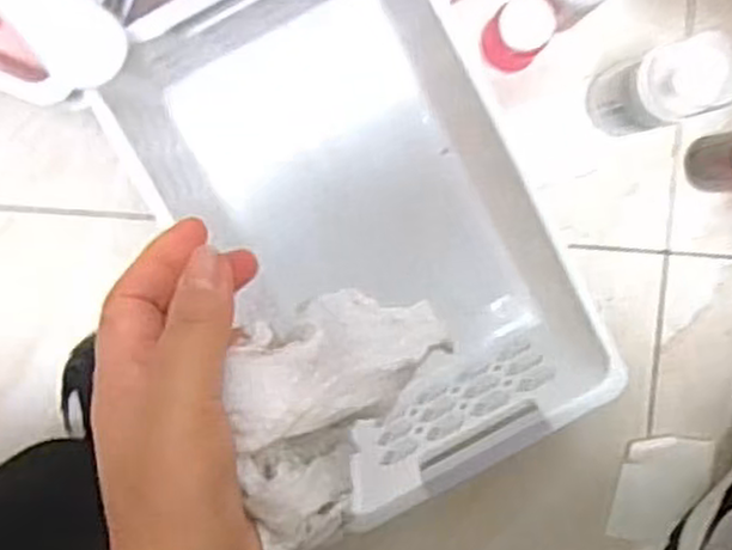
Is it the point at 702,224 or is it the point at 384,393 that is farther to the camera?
the point at 702,224

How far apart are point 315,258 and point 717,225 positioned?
0.290 metres

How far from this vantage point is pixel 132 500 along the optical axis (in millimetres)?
258

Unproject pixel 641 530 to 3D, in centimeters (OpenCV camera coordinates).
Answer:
(20.5, 19.0, 63.3)

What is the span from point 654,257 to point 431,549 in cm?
27.4

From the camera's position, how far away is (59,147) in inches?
24.47

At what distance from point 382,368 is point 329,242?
0.321 meters

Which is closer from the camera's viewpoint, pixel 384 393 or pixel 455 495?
pixel 384 393

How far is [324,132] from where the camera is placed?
1.971 feet

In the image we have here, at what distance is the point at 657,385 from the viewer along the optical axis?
24.53 inches

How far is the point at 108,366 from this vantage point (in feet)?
0.971

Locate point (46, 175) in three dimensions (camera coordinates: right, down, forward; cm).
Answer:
(-22.6, -7.1, 62.0)

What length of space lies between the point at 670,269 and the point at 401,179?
20.5cm

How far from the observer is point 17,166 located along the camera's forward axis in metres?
0.612

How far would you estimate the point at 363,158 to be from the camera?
0.606m

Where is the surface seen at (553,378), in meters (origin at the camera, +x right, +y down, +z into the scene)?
(0.114, 0.063, 0.522)

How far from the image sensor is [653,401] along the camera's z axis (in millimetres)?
624

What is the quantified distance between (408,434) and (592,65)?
0.946 ft

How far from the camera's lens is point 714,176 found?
60.7cm

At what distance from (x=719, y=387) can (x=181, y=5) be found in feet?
1.487

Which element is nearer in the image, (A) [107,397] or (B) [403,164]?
(A) [107,397]
